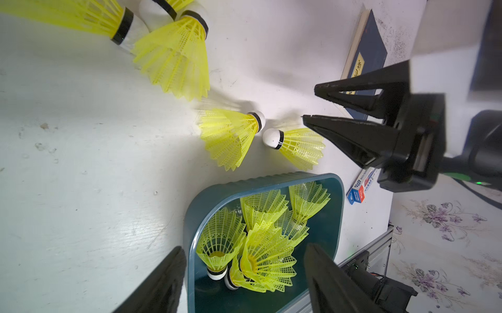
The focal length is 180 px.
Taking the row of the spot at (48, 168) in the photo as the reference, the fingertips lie below it.
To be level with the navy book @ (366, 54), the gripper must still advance 0.34 meters.
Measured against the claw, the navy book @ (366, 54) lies right.
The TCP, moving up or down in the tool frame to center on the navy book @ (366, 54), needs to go 0.10 meters up.
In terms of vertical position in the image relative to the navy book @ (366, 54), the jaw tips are further down.
